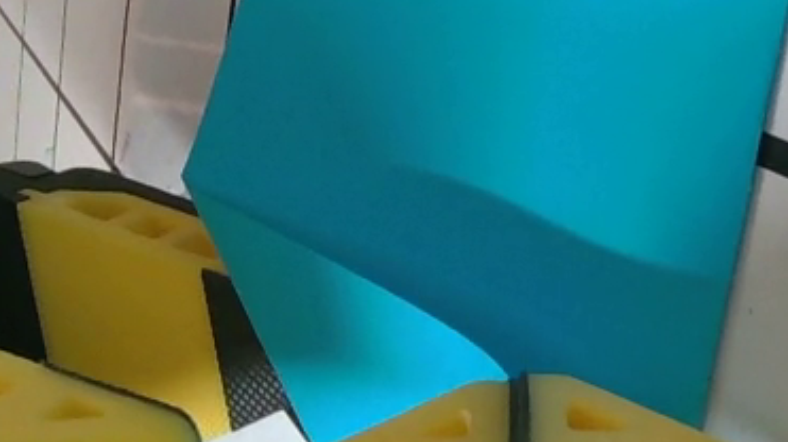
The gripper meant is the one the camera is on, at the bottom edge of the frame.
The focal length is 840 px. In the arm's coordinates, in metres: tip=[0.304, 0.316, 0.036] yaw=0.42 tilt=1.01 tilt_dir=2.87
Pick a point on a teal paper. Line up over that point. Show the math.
Teal paper: pixel (495, 77)
Spot straight below the gripper: (654, 396)
Offset right in the picture ~ -0.022 m
Offset up in the picture ~ 0.043 m
Picture right, in the arm's axes = (cos(yaw), sin(yaw)) = (cos(0.42), sin(0.42)) = (0.913, 0.408)
Picture up, in the arm's axes = (-sin(yaw), cos(yaw)) = (-0.408, 0.913)
Move = offset right * picture right + offset up * picture up = -0.022 * (0.913, 0.408) + 0.043 * (-0.408, 0.913) = (-0.038, 0.030) m
Target = tip + move = (0.304, 0.316) + (-0.038, 0.030) = (0.266, 0.346) m
Distance to move = sqrt((-0.038)**2 + 0.030**2) = 0.048 m
Lined up already (within 0.02 m)? 0.048 >= 0.02, so no
